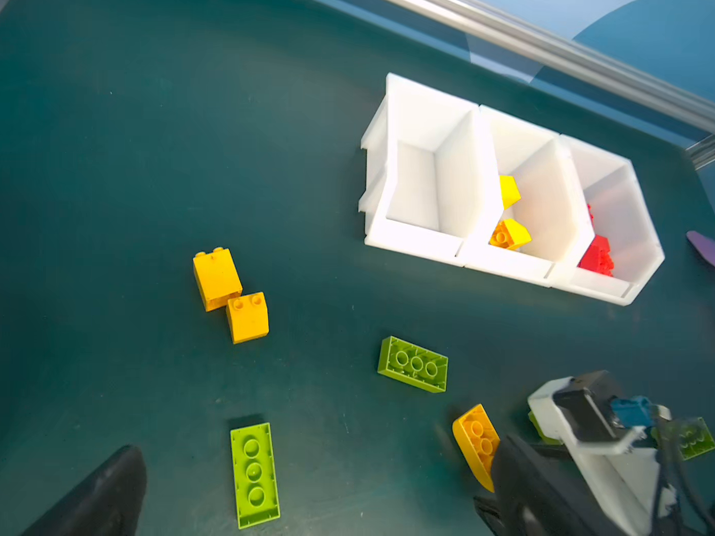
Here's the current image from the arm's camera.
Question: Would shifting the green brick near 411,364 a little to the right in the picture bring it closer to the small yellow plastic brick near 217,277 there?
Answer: no

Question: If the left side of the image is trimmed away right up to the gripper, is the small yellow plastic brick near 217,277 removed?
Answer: yes

